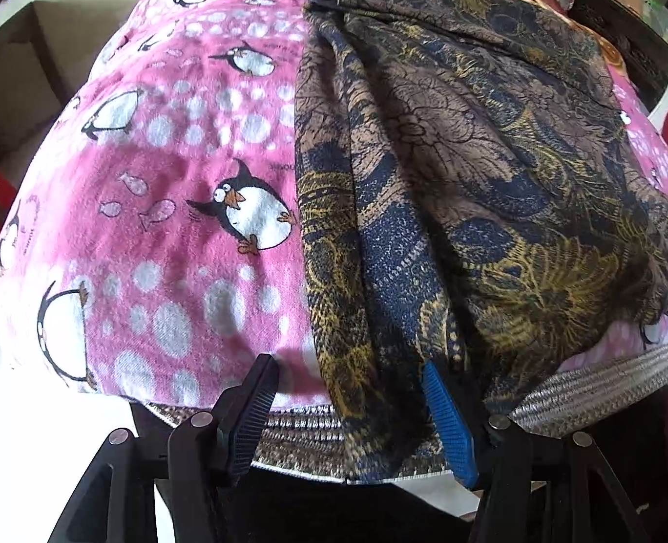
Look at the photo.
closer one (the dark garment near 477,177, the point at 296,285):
point at 296,285
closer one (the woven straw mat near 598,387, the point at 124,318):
point at 124,318
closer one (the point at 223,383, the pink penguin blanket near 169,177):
point at 223,383
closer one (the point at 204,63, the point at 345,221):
point at 345,221
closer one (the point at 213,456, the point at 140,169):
point at 213,456
